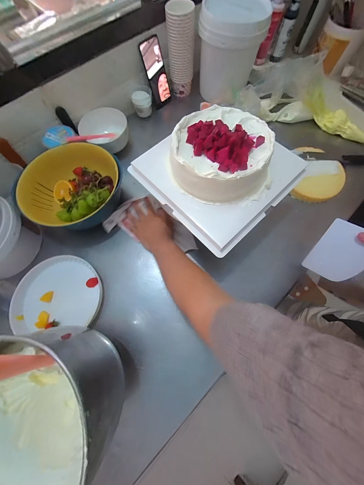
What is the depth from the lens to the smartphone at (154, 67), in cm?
56.8
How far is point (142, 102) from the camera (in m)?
0.556
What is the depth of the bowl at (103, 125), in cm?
53.4
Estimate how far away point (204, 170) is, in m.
0.283
